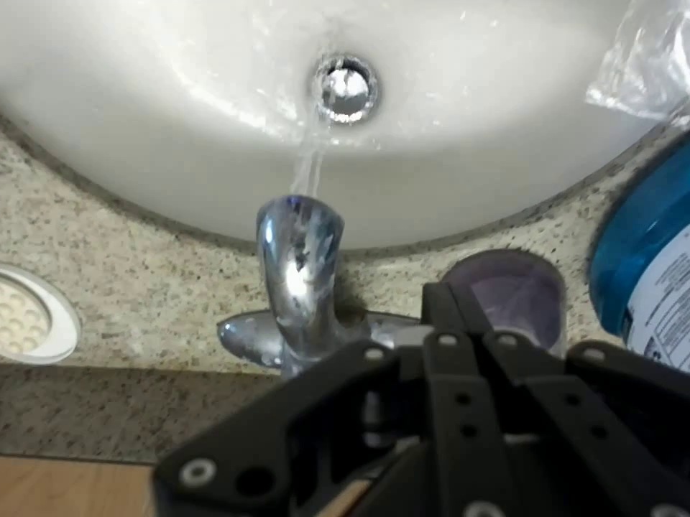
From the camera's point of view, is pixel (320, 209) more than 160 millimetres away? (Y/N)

Y

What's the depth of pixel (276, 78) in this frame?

roughly 32.2 centimetres

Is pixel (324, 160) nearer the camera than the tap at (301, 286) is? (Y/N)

N

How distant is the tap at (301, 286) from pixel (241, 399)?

roughly 17.0 centimetres

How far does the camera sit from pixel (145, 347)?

roughly 39.8 centimetres

